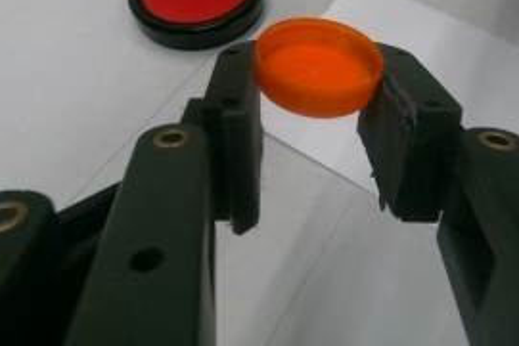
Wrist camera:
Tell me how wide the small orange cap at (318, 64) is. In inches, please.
The small orange cap at (318, 64): about 1 in.
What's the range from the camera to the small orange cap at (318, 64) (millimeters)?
It's roughly 84 mm from the lens.
